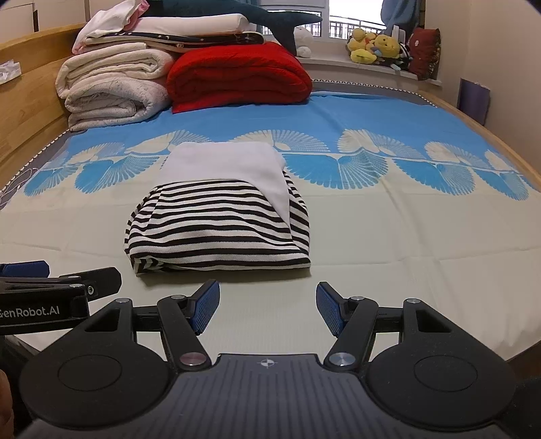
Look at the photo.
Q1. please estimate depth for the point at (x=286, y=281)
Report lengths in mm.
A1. 319 millimetres

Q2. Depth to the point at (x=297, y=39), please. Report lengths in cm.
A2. 115.2 centimetres

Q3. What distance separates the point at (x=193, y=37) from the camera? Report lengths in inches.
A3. 30.6 inches

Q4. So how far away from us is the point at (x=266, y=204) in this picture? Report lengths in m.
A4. 0.352 metres

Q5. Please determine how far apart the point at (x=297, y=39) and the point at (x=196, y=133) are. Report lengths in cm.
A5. 96.8 centimetres

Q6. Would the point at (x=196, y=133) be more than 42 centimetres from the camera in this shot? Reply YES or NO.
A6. YES

